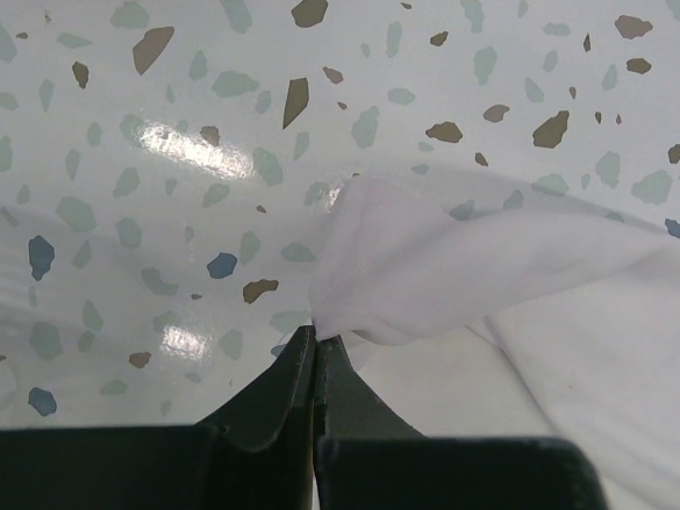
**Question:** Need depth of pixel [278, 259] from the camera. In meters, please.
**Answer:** 0.233 m or so.

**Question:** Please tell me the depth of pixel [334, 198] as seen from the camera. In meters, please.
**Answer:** Around 0.234 m.

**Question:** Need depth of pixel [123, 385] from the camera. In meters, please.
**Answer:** Looks like 0.230 m.

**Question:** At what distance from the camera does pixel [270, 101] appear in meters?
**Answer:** I'd estimate 0.228 m.

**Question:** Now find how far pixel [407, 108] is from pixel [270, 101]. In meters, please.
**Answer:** That's roughly 0.070 m.

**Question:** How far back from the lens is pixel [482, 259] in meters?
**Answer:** Close to 0.238 m.

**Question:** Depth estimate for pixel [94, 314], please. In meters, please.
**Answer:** Around 0.227 m.

